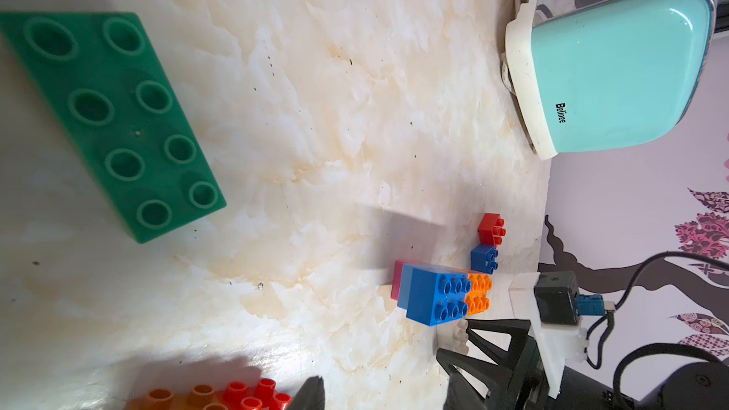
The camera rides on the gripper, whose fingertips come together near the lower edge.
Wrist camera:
The distance from the gripper fingertips to the long green brick at pixel [87, 56] is what? -> 0.130 metres
Compute the depth of the small blue brick at pixel [485, 252] in camera coordinates. -> 0.342 metres
From the jaws, how far left or right is the small blue brick at pixel [485, 252]? -> 0.128 metres right
